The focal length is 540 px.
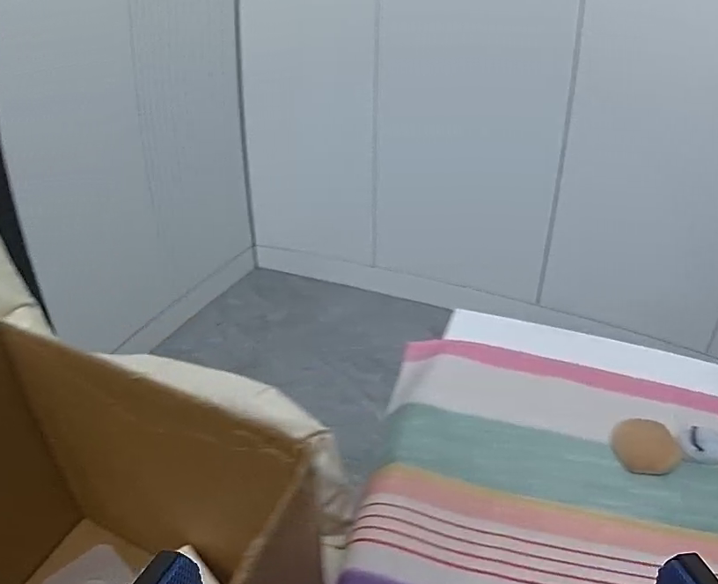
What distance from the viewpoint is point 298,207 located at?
1564 millimetres

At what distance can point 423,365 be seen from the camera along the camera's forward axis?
1.824 feet

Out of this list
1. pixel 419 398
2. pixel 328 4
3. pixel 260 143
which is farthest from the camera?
pixel 260 143

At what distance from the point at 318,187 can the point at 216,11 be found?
1.899 feet

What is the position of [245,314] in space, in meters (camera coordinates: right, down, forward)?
(-0.313, 0.054, 1.483)

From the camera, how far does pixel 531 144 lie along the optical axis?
1.177 m

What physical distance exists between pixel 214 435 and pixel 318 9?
125.3 cm

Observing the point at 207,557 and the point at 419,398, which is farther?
the point at 419,398

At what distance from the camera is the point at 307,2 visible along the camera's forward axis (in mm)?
1241

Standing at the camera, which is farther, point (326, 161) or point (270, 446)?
point (326, 161)

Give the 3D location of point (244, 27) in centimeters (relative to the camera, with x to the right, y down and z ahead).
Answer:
(-32.7, -73.4, 134.6)

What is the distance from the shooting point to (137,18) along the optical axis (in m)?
1.024

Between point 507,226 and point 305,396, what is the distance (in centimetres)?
63.5

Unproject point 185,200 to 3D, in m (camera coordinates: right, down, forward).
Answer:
(-0.454, -0.251, 1.360)

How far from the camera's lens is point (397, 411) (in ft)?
1.639

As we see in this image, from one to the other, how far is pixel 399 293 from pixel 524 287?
14.19 inches

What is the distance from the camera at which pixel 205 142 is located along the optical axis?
4.479 ft

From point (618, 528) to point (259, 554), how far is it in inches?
12.11

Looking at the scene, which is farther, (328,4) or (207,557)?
(328,4)

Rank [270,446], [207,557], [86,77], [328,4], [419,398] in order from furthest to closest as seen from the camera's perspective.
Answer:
1. [328,4]
2. [86,77]
3. [419,398]
4. [207,557]
5. [270,446]

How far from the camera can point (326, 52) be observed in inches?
50.90

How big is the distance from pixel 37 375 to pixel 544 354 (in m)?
0.484

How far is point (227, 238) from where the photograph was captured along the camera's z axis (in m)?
1.564
